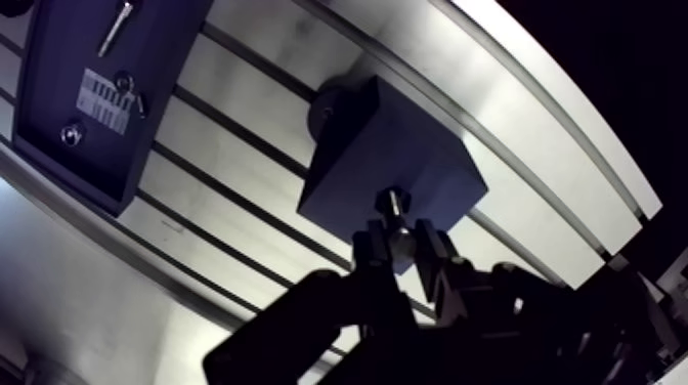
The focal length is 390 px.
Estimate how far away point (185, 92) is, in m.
0.26
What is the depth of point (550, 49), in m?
0.22
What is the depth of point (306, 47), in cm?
23.4
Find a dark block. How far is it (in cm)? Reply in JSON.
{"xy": [388, 147], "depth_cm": 18.9}
